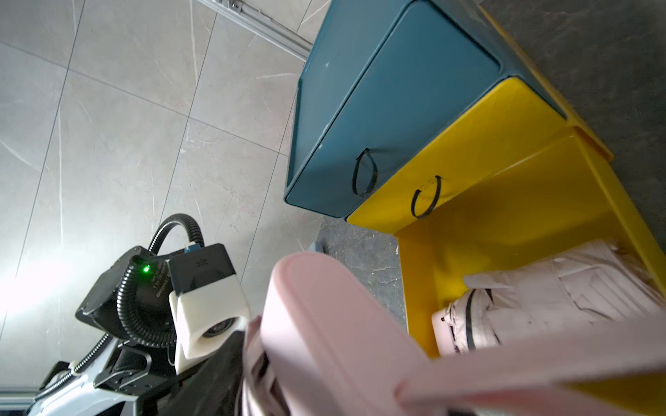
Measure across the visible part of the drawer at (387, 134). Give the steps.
Physical size ≈ 18.0 cm
Opposite edges: (330, 215), (461, 31)
Size in the image = √((461 - 330)² + (215 - 31)²) = 226 px
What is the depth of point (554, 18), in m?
0.26
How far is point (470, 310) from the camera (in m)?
0.22
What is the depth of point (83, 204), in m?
0.56
